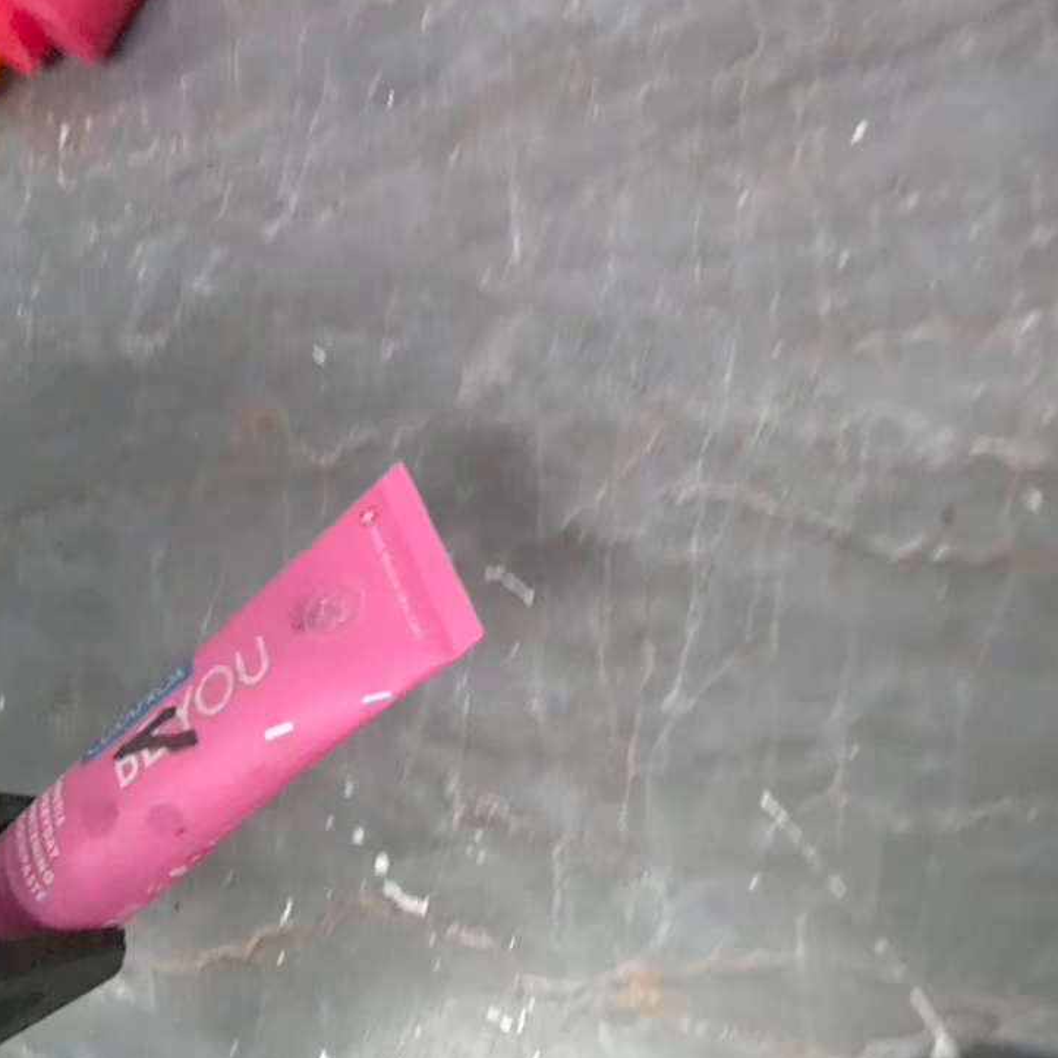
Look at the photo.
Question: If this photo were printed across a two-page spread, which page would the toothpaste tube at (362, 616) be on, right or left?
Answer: left

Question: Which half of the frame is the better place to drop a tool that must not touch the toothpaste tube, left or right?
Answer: right

